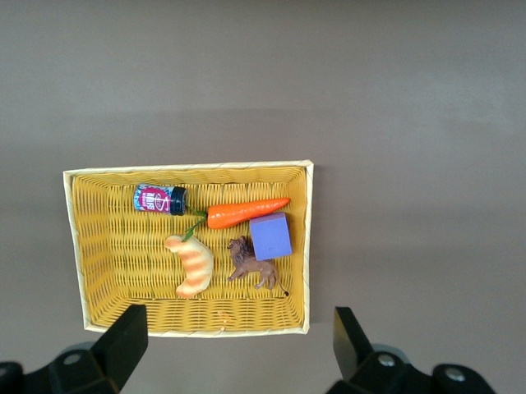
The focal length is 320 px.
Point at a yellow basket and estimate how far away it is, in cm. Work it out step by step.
Location: (126, 268)
Edge pixels: (75, 255), (308, 247)
Size in pixels = √((308 - 75)² + (255 - 247)²) = 233 px
Actual size ≈ 38.4 cm
Depth = focal length · actual size / size in pixels = 320 · 38.4 / 233 = 52.7 cm
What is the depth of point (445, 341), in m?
0.601
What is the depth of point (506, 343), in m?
0.600
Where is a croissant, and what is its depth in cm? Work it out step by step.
Location: (196, 256)
Edge pixels: (186, 241), (198, 292)
Size in pixels = √((198 - 186)² + (292 - 241)²) = 52 px
Actual size ≈ 9.3 cm
Depth = focal length · actual size / size in pixels = 320 · 9.3 / 52 = 57.2 cm
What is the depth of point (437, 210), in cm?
55.9
